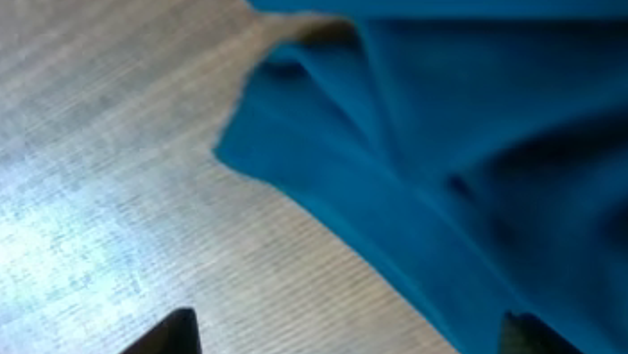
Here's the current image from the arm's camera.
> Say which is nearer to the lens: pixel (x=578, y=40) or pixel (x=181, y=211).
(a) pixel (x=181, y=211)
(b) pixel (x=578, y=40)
b
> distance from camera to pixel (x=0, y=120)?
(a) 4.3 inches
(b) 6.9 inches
b
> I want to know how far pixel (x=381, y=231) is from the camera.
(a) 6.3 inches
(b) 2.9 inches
a
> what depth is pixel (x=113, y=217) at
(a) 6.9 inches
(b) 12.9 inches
a
